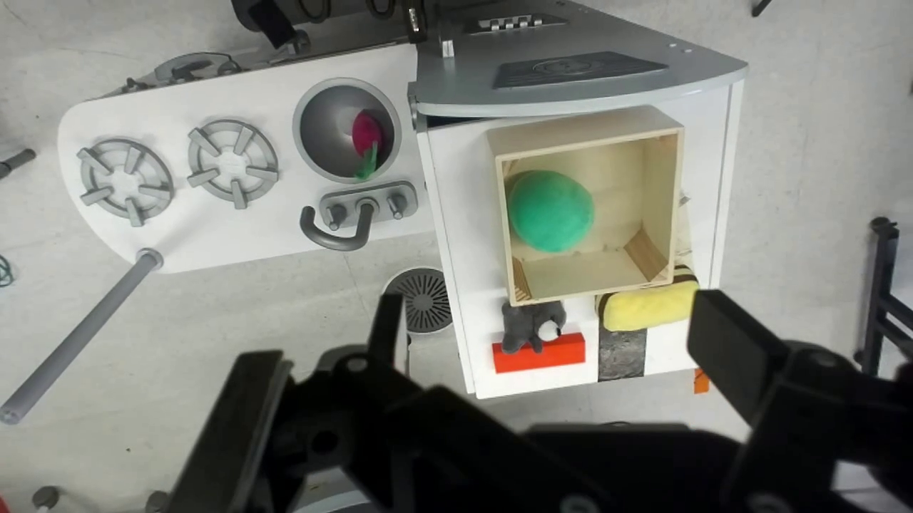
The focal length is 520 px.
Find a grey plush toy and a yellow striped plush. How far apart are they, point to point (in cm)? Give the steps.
Grey plush toy: at (530, 325), depth ≈ 48.4 cm
Yellow striped plush: at (651, 307), depth ≈ 45.0 cm
Gap in the image plane ≈ 10.1 cm
Depth gap = 48.4 - 45.0 = 3.4 cm
Distance = √(gap in the image plane² + depth gap²) = √(10.1² + 3.4²) = 10.7 cm
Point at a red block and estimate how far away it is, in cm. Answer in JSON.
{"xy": [540, 353], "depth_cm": 48.8}
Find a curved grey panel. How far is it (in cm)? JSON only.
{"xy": [578, 86], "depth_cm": 38.0}
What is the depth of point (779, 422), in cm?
8.9
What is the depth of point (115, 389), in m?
1.616
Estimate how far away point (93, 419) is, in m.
1.678
